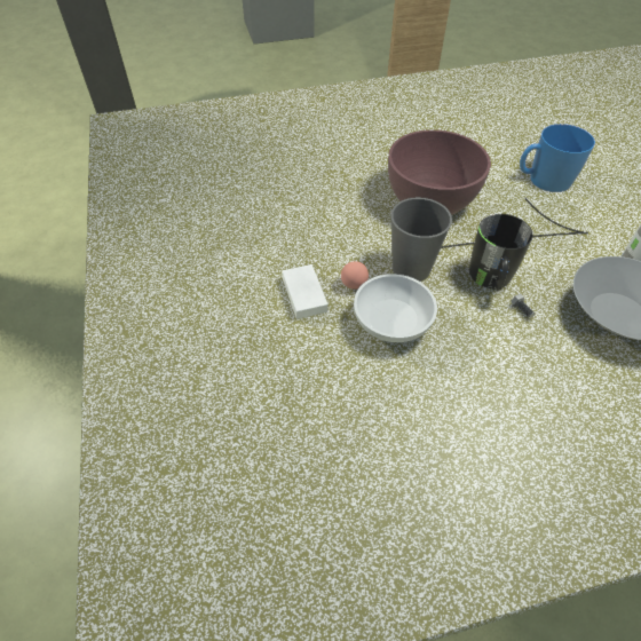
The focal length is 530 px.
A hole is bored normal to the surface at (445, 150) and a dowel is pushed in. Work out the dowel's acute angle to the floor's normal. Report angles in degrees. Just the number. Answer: 78
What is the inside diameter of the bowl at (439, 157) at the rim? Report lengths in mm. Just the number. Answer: 162
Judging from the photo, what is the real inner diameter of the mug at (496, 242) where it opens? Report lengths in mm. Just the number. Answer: 76
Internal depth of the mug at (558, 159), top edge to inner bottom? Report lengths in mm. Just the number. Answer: 82
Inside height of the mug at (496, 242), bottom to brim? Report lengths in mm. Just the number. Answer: 84
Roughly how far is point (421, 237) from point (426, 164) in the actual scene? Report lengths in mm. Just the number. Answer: 300
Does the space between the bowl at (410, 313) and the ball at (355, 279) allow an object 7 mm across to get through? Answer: yes
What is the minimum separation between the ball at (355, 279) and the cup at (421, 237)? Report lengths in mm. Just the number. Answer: 45
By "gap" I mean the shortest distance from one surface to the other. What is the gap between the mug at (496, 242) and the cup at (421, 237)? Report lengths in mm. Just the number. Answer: 45
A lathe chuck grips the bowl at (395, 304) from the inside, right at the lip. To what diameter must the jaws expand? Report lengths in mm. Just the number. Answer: 111
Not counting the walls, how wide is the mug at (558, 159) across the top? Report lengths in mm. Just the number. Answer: 88
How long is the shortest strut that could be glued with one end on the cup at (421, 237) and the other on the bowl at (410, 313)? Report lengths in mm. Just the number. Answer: 20
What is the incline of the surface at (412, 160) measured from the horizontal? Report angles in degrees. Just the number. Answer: 68
